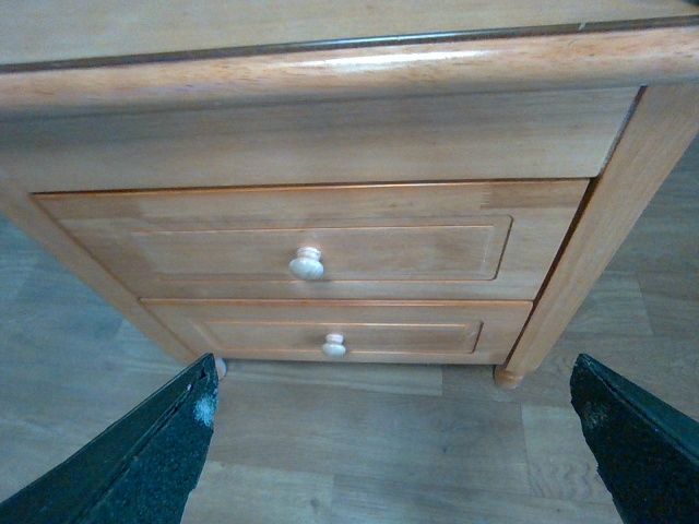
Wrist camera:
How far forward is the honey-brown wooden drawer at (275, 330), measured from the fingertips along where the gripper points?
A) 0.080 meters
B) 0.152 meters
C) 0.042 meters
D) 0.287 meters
D
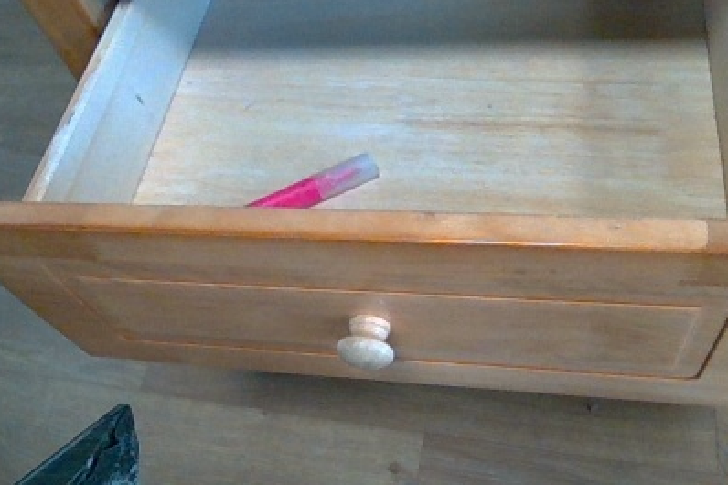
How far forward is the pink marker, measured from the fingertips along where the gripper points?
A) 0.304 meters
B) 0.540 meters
A
